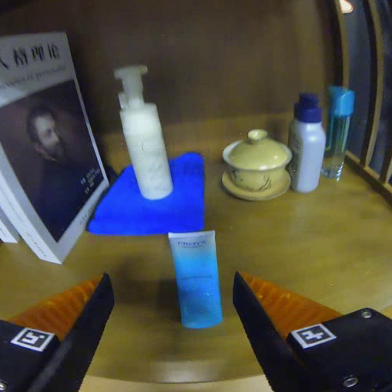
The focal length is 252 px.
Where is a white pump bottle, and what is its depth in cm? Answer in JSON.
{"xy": [145, 136], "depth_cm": 26.5}
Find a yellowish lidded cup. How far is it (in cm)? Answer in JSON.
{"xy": [257, 161], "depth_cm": 26.5}
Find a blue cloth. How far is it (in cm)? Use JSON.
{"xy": [147, 205], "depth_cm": 28.9}
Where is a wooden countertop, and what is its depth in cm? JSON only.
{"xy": [324, 248], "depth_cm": 20.9}
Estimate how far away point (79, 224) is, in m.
0.286
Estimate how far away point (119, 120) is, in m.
0.363
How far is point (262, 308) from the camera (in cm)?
9.6
